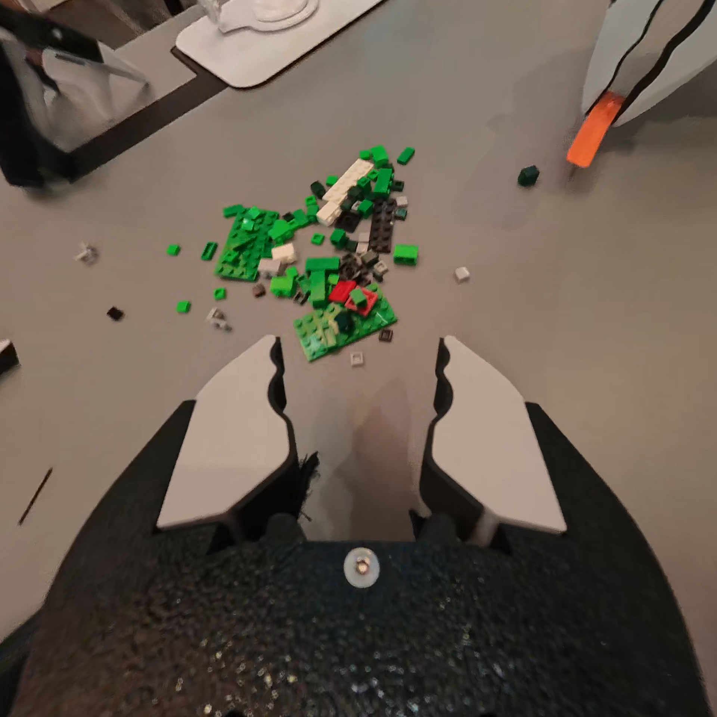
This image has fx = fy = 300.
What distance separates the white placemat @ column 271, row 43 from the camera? Roughly 32.3cm from the viewpoint.
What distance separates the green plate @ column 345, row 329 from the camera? Roughly 19.3cm from the viewpoint.
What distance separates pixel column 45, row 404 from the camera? Roughly 20.9cm from the viewpoint.
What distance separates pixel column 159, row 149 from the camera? Roughly 29.2cm from the viewpoint.
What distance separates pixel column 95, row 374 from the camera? Roughly 21.3cm from the viewpoint.
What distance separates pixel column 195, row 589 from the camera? Roughly 4.7cm from the viewpoint.
